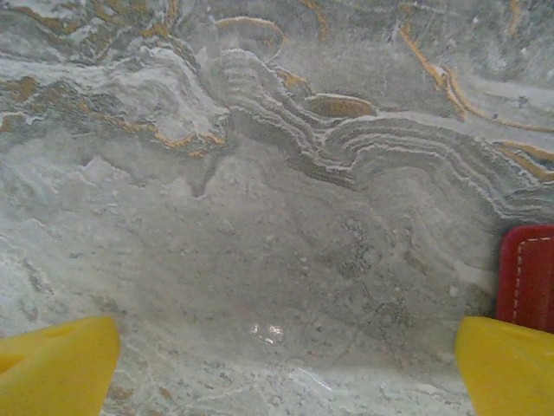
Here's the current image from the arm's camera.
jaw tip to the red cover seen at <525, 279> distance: 63 mm
